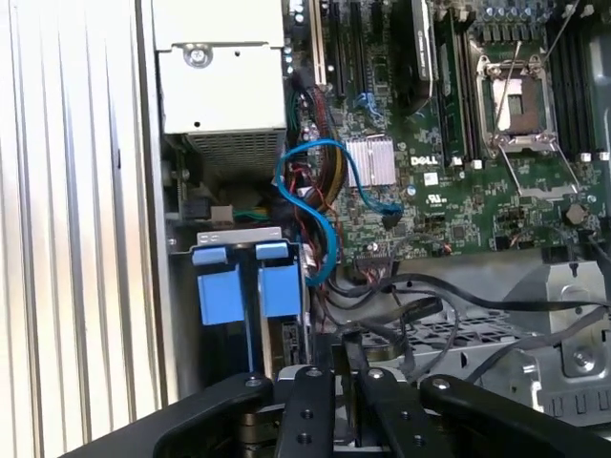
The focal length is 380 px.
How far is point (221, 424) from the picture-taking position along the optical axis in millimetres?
98

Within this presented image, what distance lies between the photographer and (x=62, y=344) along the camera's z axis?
32.7 cm

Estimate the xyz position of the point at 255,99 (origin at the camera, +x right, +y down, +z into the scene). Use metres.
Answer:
(-0.025, -0.070, 0.195)

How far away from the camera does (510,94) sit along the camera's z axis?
37.1 centimetres

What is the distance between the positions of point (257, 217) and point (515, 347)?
194mm

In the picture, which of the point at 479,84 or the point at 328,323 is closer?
the point at 328,323

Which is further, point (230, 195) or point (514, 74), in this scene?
point (514, 74)

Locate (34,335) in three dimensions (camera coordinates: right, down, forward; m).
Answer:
(-0.234, 0.088, 0.324)

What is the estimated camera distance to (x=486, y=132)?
0.37 metres

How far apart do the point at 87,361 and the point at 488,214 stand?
1.297 feet

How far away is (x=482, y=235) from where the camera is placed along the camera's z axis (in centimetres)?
36.6

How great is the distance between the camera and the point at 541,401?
213mm

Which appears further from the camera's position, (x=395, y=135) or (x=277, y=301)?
(x=395, y=135)

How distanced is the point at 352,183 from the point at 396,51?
12.6 centimetres

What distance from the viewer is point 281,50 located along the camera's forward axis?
0.20 metres

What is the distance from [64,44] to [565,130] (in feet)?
1.60

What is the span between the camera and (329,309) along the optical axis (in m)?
0.35

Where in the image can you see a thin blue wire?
(330,241)
